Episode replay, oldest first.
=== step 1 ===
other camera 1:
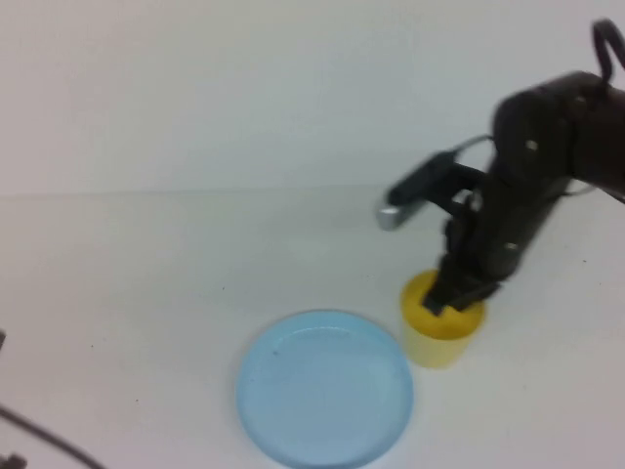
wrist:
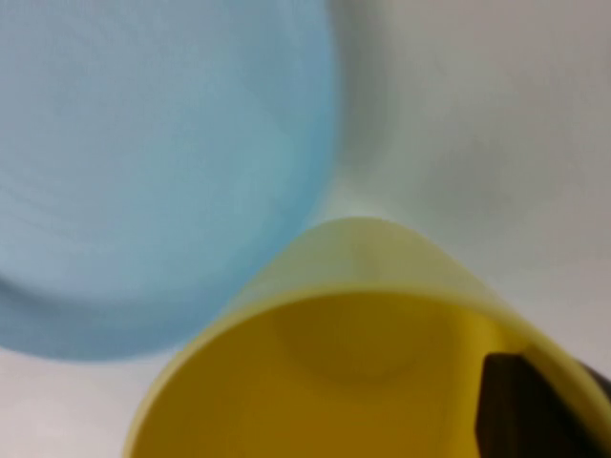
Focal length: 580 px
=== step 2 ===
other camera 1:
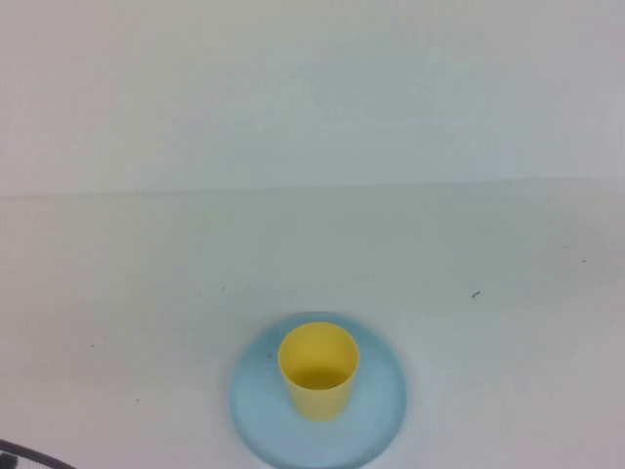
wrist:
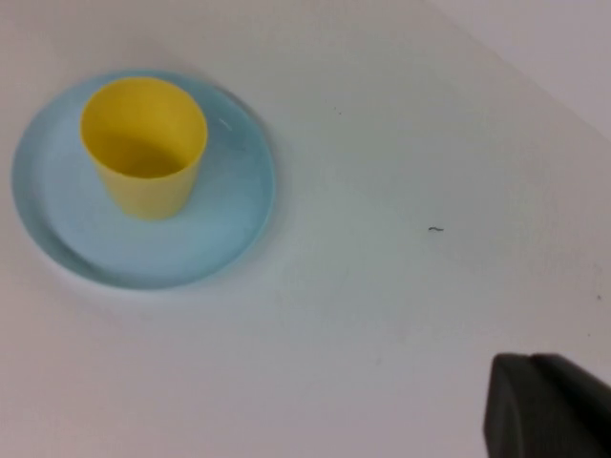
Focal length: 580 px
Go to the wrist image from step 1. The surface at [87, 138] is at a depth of twenty-three centimetres.
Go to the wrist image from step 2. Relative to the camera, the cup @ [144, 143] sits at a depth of forty-five centimetres.
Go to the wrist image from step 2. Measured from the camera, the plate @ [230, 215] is forty-six centimetres away.
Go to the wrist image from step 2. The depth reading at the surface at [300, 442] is forty centimetres.
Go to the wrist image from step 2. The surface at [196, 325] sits forty-two centimetres from the camera.
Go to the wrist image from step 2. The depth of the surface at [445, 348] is forty-five centimetres.
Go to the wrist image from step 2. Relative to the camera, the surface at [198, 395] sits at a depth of forty centimetres.
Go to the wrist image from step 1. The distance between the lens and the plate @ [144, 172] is twenty-three centimetres.
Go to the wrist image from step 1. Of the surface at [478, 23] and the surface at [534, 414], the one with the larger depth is the surface at [478, 23].
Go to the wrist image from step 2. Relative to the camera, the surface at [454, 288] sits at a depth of forty-seven centimetres.
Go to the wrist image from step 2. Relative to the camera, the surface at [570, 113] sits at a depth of fifty-six centimetres.
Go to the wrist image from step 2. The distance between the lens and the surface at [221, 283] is forty-three centimetres.
